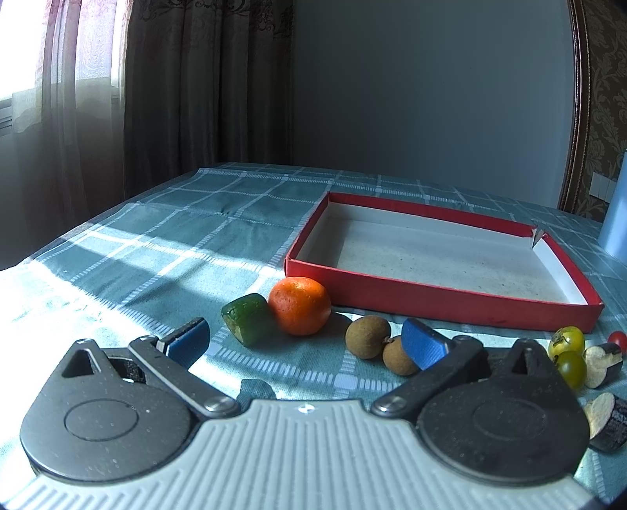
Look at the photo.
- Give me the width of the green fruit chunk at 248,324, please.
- A grasp on the green fruit chunk at 248,324 requires a jaw opening of about 3.1 cm.
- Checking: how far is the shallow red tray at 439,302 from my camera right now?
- The range from the camera to the shallow red tray at 439,302 is 20.1 cm.
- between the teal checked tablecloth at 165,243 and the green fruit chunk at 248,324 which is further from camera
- Given the teal checked tablecloth at 165,243 and the green fruit chunk at 248,324, the farther one from the lens is the teal checked tablecloth.
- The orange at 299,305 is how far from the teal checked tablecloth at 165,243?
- Taking depth into account, the teal checked tablecloth at 165,243 and the orange at 299,305 are 20.1 cm apart.
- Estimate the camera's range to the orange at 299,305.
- The orange at 299,305 is at a depth of 18.7 cm.
